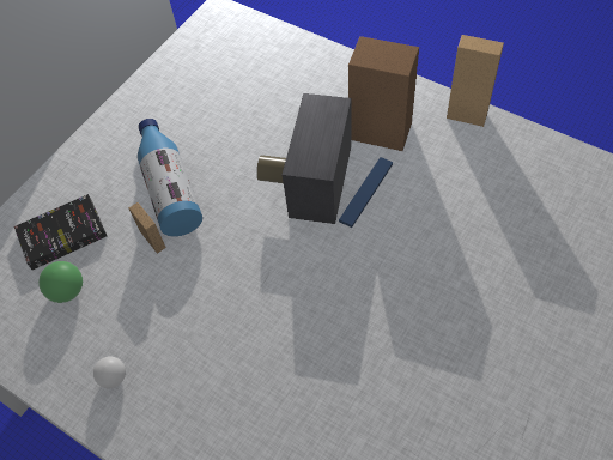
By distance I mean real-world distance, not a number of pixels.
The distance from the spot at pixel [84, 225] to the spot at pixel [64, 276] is 10.4 centimetres.
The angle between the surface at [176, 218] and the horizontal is 89°.
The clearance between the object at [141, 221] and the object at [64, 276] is 10.0 centimetres.
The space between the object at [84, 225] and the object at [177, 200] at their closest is 7.7 centimetres.
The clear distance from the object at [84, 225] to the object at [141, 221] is 4.8 centimetres.
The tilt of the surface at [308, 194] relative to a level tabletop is 90°.
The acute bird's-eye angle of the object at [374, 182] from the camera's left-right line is 59°.
